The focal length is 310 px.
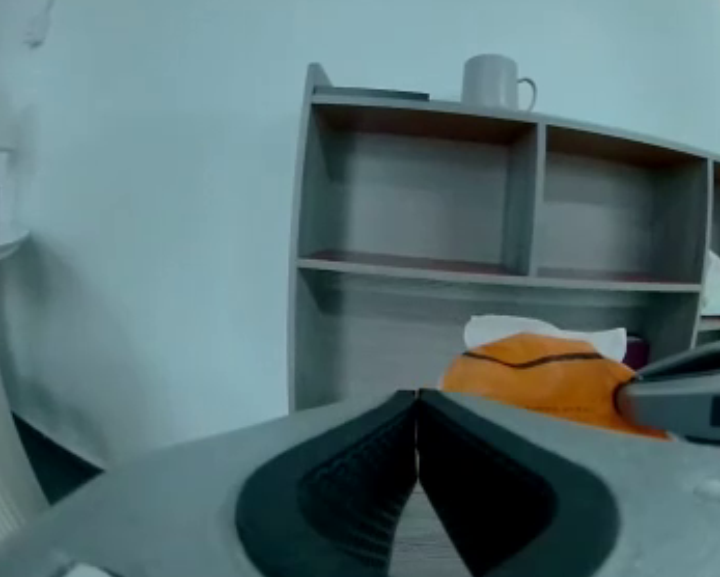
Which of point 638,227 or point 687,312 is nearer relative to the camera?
point 687,312

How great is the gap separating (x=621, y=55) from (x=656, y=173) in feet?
0.81

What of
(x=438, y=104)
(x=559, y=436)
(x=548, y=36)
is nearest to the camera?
(x=559, y=436)

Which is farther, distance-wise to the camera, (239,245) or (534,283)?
(239,245)

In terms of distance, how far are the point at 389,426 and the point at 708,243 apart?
56.3 centimetres

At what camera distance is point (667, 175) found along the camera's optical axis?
14.47 inches

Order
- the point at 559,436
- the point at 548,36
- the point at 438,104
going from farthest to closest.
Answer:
the point at 548,36 → the point at 438,104 → the point at 559,436

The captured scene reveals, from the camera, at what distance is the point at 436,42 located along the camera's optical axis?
423 mm

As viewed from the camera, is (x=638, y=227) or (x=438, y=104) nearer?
(x=438, y=104)

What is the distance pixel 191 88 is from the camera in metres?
0.52

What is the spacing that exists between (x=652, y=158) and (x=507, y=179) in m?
0.25

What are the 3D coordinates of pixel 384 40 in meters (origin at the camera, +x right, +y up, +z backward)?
(0.026, 0.424, -0.438)

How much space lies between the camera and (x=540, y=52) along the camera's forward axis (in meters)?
0.39

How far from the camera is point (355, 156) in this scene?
492 millimetres

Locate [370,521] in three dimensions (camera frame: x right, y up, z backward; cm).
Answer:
(0.0, -7.3, -8.9)

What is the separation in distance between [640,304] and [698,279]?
0.461 ft

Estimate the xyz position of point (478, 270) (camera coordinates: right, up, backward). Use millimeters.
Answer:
(159, 22, -402)

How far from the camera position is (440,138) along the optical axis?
0.46m

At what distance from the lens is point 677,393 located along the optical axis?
0.380 ft

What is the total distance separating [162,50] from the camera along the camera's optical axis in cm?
51.3

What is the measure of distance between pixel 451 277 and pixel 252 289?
36.2cm

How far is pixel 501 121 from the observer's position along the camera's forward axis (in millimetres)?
338

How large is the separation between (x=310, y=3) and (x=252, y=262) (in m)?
0.49
